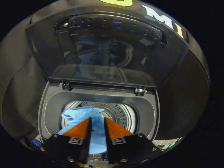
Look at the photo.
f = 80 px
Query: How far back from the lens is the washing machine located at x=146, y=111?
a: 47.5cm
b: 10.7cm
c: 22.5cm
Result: c
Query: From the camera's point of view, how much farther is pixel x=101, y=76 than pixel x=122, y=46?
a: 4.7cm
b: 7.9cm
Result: b
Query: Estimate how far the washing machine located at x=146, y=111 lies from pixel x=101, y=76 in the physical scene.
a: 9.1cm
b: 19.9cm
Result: b
